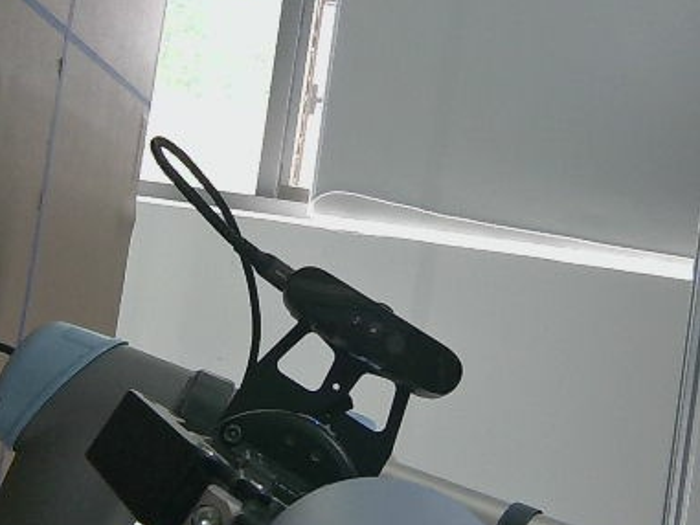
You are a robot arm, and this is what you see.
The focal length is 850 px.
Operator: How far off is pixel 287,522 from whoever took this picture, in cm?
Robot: 21.9 centimetres
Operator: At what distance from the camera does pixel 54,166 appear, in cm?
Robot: 98.9 centimetres
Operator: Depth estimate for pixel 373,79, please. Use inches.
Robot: 97.6 inches
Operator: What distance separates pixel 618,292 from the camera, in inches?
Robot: 98.0 inches
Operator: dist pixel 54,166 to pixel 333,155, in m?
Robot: 1.542 metres
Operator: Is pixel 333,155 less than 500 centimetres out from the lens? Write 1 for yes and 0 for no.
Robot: 1
